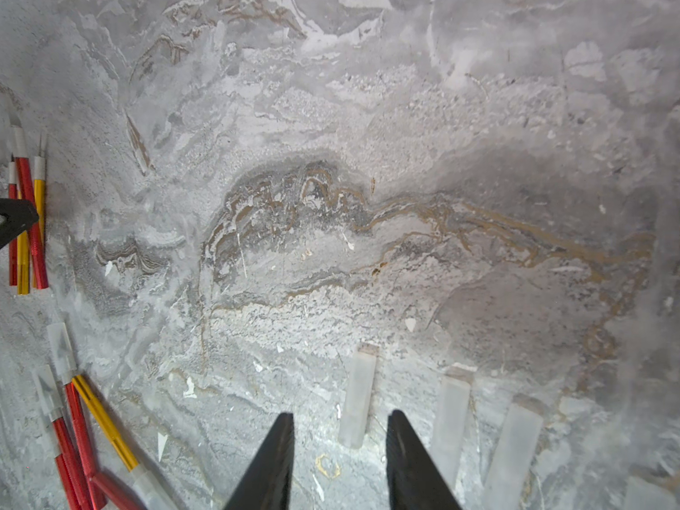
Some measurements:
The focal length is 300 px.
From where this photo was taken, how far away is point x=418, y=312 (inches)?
5.8 inches.

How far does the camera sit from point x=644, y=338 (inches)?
4.4 inches.

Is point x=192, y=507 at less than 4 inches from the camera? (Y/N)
N.

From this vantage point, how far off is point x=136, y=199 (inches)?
9.4 inches.

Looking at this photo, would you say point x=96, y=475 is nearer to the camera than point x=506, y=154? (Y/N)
N.

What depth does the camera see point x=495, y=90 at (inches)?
5.3 inches.

